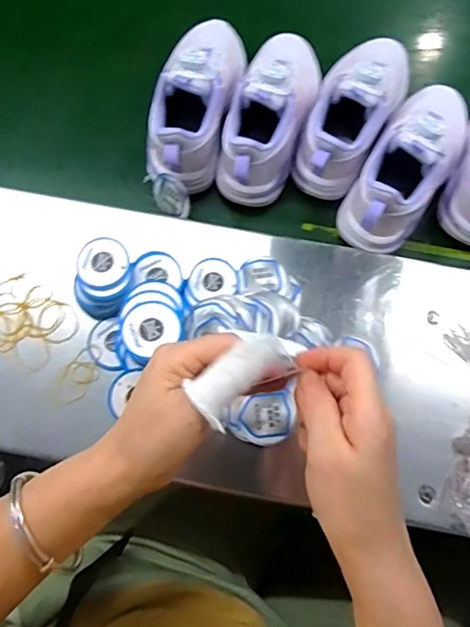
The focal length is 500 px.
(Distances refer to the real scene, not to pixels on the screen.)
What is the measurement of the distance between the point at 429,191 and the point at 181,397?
312 millimetres

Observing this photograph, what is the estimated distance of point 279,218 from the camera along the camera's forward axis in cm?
54.9

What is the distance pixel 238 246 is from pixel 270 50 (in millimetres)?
234

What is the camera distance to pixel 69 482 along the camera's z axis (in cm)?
31.5

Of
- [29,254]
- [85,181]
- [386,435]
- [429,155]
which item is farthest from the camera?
[85,181]

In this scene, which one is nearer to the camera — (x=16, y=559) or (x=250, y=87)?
(x=16, y=559)

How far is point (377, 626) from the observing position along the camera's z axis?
28.8 centimetres

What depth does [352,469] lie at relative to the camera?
0.28 m

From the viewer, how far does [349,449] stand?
0.923 feet

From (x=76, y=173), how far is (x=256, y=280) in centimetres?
23.8

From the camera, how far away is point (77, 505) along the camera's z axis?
12.18 inches

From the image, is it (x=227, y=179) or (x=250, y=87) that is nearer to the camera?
(x=250, y=87)

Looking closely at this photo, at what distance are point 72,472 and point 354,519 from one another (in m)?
0.17

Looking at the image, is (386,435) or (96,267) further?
(96,267)

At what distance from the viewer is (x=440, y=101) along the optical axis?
0.52 meters

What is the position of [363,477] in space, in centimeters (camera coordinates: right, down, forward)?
(6.9, 8.6, 27.7)

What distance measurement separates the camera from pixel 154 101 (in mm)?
474

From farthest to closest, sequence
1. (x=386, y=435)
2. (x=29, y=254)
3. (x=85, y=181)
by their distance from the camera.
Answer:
(x=85, y=181)
(x=29, y=254)
(x=386, y=435)

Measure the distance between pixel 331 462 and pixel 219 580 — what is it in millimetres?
309

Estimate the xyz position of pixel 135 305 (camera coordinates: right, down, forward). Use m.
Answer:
(-0.082, -0.008, 0.415)

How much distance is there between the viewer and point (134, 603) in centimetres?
44.0

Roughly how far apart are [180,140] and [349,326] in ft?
0.77

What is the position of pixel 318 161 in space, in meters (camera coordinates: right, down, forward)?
(0.077, -0.141, 0.448)
